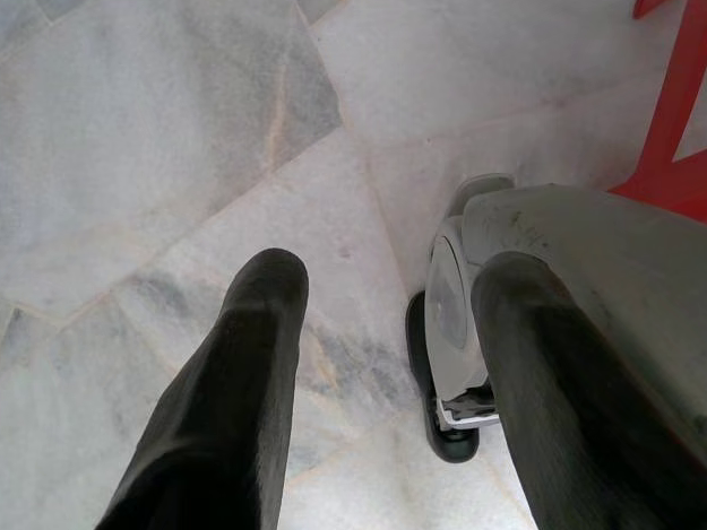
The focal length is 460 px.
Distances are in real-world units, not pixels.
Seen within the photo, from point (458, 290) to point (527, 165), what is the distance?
378mm

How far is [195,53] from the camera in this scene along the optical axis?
1.926 ft

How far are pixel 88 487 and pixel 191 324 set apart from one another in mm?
251

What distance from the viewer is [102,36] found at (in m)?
0.597

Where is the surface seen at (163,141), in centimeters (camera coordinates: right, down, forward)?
(-24.3, -15.8, 58.9)

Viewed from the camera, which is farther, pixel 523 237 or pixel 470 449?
pixel 470 449

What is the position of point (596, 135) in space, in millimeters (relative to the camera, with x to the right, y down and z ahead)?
(295, -158, 552)

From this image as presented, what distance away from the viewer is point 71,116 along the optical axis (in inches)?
23.54

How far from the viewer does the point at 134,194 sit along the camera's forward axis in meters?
0.591

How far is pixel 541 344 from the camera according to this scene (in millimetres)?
72

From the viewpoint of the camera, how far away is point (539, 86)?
55.7cm

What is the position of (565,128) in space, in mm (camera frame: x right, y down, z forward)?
(258, -166, 555)

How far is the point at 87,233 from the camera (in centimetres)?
59.5

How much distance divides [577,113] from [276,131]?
371 mm

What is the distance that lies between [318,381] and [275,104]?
352mm

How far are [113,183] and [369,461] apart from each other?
0.480m

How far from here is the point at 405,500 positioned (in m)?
0.563

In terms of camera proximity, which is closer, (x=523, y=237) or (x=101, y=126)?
(x=523, y=237)

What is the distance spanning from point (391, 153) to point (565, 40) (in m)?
0.253

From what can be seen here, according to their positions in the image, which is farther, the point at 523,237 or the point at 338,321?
the point at 338,321

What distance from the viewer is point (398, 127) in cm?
56.7

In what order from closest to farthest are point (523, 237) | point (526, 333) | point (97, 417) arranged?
point (526, 333)
point (523, 237)
point (97, 417)

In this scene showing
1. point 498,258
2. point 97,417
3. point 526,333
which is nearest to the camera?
point 526,333
